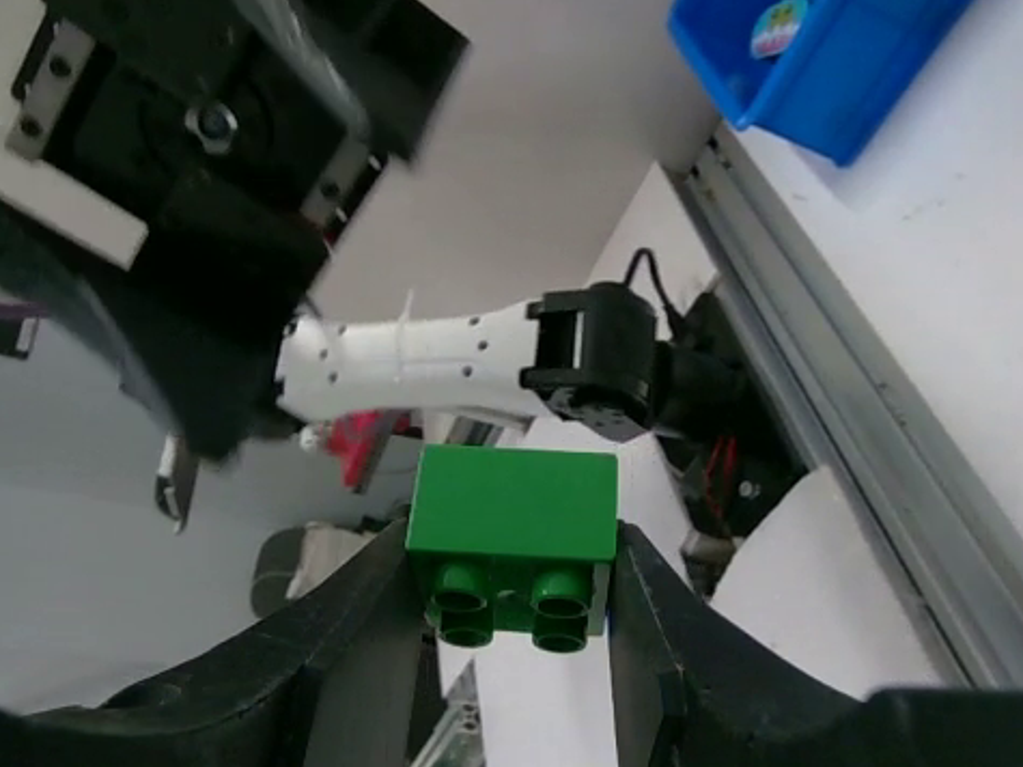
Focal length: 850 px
Input: Give your best guess for how wide the green brick located at <513, 526> is.
A: 0.8 centimetres B: 1.5 centimetres C: 3.0 centimetres
Output: C
Input: The blue tray or the green brick located at <513, 526>, farther from camera?
A: the blue tray B: the green brick
Output: A
